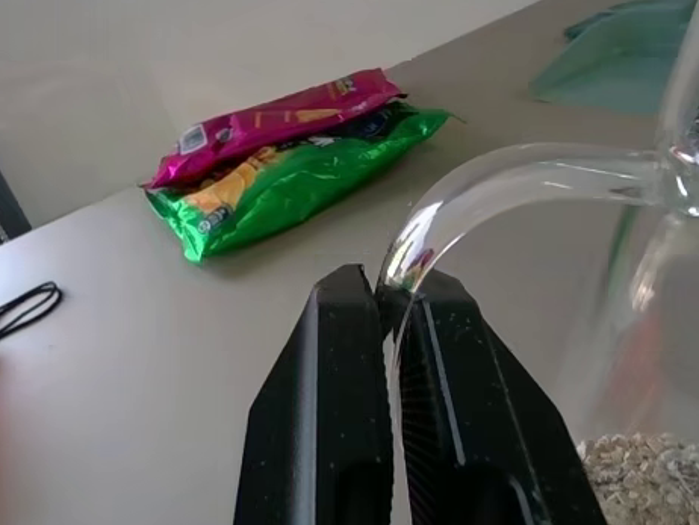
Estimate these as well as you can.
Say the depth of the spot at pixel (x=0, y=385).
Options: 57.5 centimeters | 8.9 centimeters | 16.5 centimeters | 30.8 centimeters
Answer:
30.8 centimeters
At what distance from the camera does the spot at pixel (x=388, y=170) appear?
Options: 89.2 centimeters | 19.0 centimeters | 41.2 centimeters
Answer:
41.2 centimeters
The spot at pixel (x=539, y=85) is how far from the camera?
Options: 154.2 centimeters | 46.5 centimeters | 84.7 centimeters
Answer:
46.5 centimeters
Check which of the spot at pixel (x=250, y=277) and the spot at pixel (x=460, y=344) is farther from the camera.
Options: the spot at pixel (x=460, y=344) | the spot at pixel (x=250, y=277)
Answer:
the spot at pixel (x=250, y=277)
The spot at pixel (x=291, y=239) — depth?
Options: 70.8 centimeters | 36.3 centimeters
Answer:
36.3 centimeters
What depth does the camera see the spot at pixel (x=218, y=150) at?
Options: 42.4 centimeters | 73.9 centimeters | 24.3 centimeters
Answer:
42.4 centimeters
